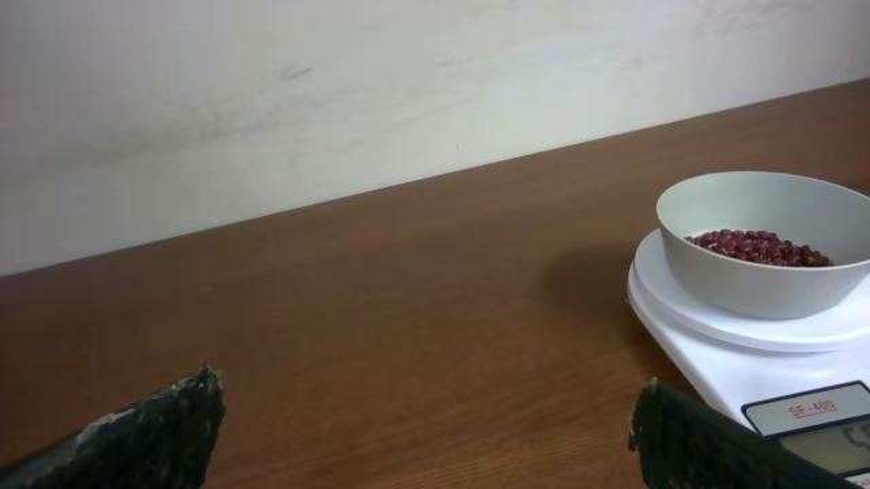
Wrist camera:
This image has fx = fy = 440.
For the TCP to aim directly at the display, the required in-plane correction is 19.6 centimetres right and 11.1 centimetres down.
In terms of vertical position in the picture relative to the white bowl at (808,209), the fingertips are further down.
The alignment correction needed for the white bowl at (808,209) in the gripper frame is 25.1 centimetres right and 3.6 centimetres down.
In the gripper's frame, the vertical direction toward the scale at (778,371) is down.
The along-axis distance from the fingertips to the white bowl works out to 20.5 centimetres.
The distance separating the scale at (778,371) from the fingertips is 25.0 centimetres.
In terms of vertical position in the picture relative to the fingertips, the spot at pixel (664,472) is further down.
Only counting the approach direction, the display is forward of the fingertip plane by 7.9 centimetres.
